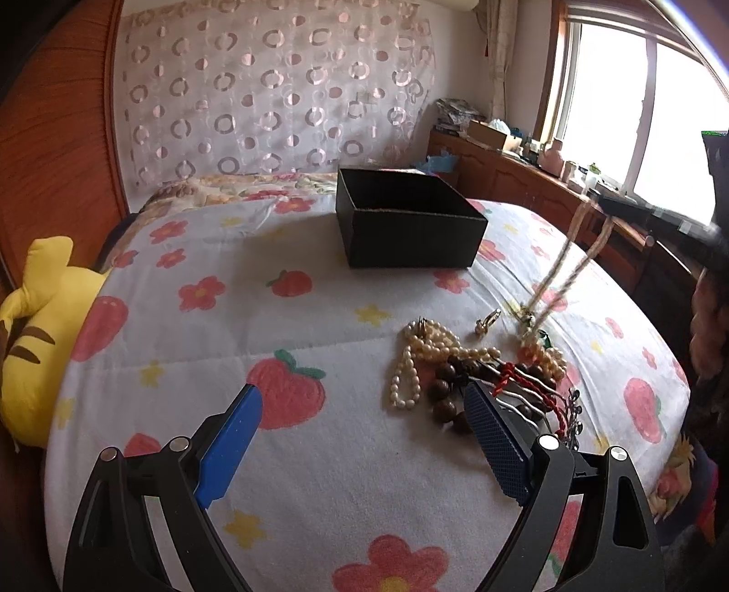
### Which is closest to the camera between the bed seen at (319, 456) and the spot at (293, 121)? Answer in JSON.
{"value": "bed seen at (319, 456)"}

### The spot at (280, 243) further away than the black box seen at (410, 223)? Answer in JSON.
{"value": true}

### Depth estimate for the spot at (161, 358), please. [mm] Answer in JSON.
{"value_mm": 155}

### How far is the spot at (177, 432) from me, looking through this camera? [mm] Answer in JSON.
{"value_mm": 122}

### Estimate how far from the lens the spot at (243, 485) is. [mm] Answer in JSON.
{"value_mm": 111}

